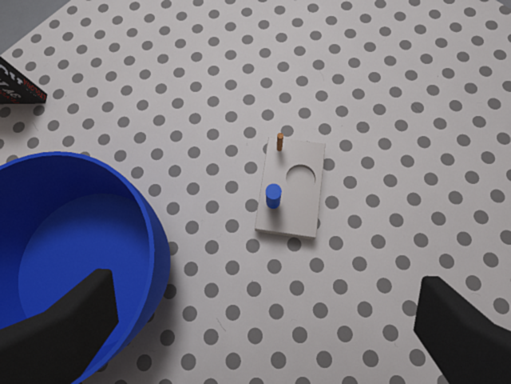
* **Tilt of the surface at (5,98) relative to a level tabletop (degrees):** 90
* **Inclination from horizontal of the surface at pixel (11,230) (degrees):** 78
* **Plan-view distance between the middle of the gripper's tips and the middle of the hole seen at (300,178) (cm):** 9.0
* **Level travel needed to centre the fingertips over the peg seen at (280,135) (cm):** 11.3
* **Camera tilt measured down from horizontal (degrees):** 75
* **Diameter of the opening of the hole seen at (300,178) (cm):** 2.5
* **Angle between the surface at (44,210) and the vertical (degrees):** 14
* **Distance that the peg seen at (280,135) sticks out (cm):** 2.6
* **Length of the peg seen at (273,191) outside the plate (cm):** 3.3
